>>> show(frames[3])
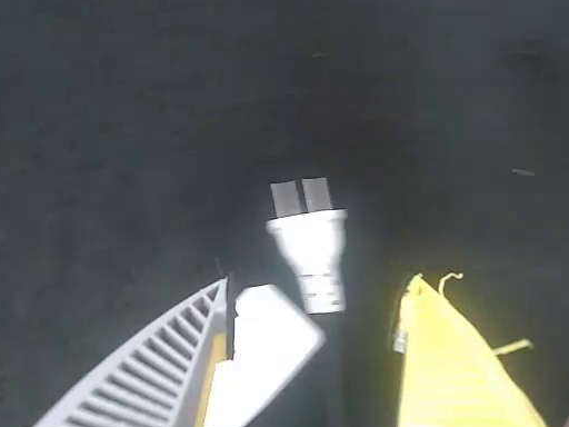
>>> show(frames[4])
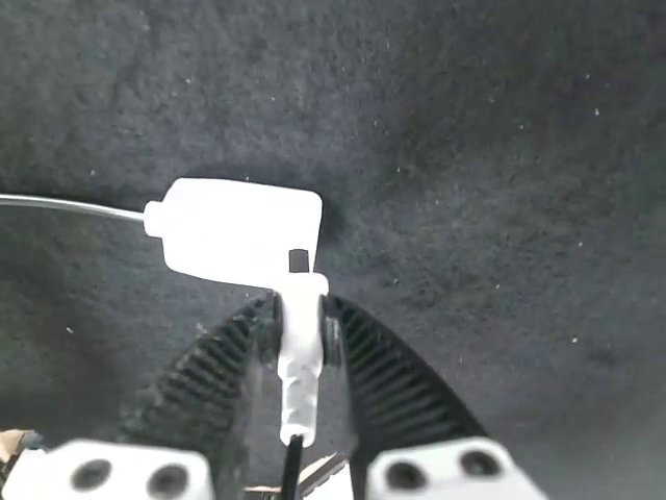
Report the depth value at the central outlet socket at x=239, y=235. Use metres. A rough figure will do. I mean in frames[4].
0.15 m
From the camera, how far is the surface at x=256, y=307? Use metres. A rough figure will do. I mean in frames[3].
0.20 m
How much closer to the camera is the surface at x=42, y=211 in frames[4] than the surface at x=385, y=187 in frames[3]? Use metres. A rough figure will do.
0.06 m
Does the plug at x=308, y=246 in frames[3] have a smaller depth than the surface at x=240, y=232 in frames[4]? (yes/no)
No
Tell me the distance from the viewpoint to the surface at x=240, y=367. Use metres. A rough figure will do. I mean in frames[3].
0.19 m
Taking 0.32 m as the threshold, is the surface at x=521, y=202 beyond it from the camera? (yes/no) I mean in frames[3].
No
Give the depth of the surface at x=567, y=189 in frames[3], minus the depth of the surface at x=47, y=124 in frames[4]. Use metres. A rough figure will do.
0.08 m
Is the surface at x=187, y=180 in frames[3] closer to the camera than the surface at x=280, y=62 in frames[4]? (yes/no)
No
